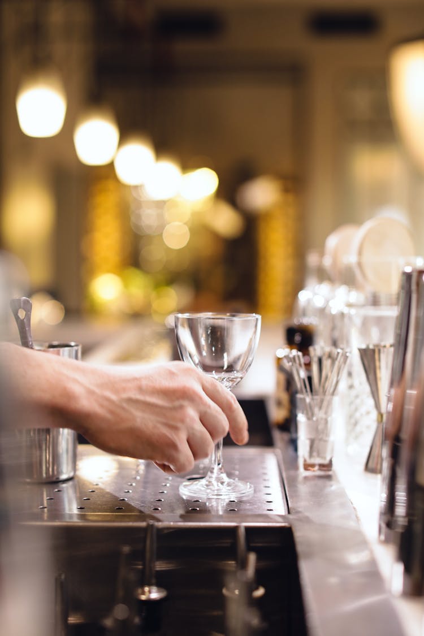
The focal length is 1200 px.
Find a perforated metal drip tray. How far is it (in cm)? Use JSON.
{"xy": [156, 490], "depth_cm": 99.9}
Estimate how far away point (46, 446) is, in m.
1.007
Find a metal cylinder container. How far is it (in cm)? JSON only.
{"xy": [50, 441], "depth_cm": 100.6}
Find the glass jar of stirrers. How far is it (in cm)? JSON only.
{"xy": [315, 382], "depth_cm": 102.4}
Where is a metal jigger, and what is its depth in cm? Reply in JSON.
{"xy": [378, 390], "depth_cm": 103.0}
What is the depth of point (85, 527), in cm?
89.3
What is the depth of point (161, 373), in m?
0.939
